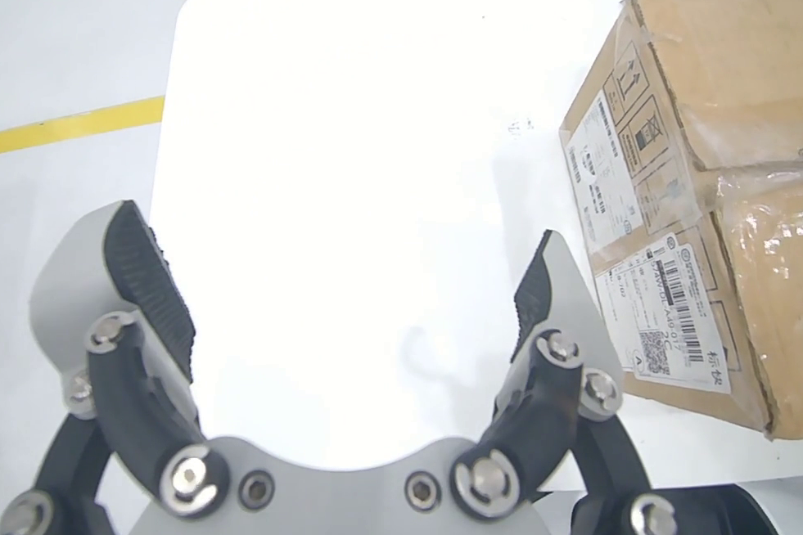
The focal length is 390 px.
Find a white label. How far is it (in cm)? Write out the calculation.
Pixel: (657, 314)
Edges: (638, 252), (680, 386)
Apparent span = √((680 − 638)² + (386 − 252)²) = 140 px
Real span ≈ 8.3 cm
Depth = focal length × real span ÷ apparent span = 390 × 8.3 ÷ 140 = 23.1 cm
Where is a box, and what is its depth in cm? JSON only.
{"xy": [723, 125], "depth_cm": 19.0}
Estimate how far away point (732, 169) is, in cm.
18.3
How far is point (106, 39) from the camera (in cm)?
145.1
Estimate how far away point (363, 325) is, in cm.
36.0
